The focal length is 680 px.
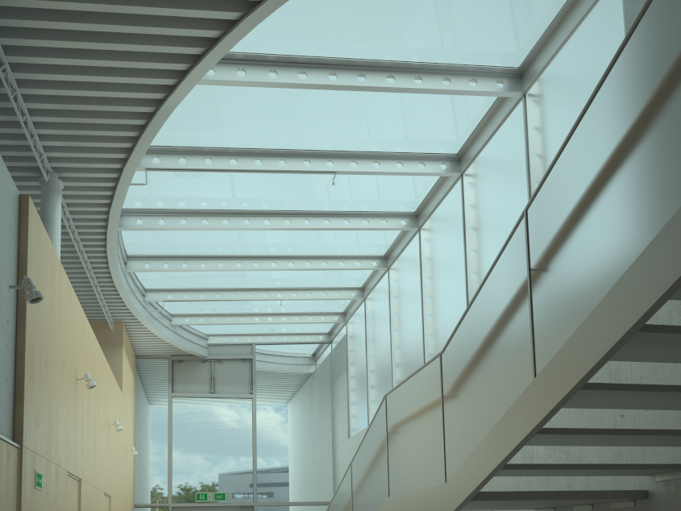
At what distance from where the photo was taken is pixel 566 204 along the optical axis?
12.2 ft

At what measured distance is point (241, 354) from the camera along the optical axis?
55.0ft

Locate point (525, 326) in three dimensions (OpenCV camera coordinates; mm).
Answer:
(1054, 395, 3960)

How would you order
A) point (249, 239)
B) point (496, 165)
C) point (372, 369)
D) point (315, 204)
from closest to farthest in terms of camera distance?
point (496, 165) → point (315, 204) → point (249, 239) → point (372, 369)

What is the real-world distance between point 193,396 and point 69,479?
893 centimetres

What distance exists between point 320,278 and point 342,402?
11.3 ft

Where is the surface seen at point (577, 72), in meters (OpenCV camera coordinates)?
(2.16, -1.58, 7.03)

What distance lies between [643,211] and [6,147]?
6535mm

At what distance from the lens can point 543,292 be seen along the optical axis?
12.5ft

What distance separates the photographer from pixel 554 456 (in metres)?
6.30

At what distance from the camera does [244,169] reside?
8.97 meters

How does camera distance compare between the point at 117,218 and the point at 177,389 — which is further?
the point at 177,389

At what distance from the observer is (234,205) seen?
1038 cm

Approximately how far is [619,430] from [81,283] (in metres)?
9.40

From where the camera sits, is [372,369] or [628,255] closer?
[628,255]

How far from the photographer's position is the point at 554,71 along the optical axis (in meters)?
7.49

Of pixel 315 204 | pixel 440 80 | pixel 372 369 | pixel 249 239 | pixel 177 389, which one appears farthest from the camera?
pixel 177 389

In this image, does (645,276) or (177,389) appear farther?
(177,389)

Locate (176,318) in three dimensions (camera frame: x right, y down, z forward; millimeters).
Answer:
(-3523, 1325, 15020)

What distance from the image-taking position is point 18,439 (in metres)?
5.18

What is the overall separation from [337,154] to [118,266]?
391cm

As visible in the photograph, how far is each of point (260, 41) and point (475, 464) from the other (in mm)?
4639

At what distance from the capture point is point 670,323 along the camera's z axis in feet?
16.6
